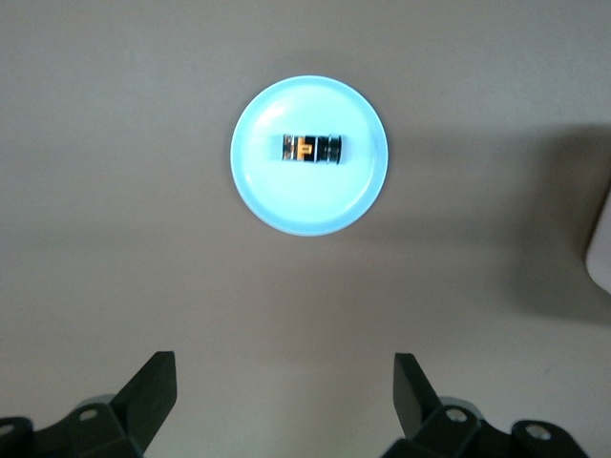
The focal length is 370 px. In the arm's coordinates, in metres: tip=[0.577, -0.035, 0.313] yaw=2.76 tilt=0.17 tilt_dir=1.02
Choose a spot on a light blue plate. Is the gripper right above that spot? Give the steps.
Light blue plate: at (302, 197)
Spot straight below the gripper: (307, 218)
Gap right in the picture ≈ -0.006 m
Gap up in the picture ≈ 0.026 m
Picture right, in the arm's axes = (cos(yaw), sin(yaw)) = (cos(2.76), sin(2.76)) = (-0.928, 0.372)
Picture up, in the arm's axes = (-sin(yaw), cos(yaw)) = (-0.372, -0.928)
Move = gap right · picture right + gap up · picture up = -0.006 · (-0.928, 0.372) + 0.026 · (-0.372, -0.928) = (-0.004, -0.026) m
Target = tip + move = (0.577, -0.035) + (-0.004, -0.026) = (0.573, -0.061) m
Length of the move = √((-0.004)² + (-0.026)²) = 0.026 m
Lined up (within 0.02 m)? 0.026 ≥ 0.02, so no
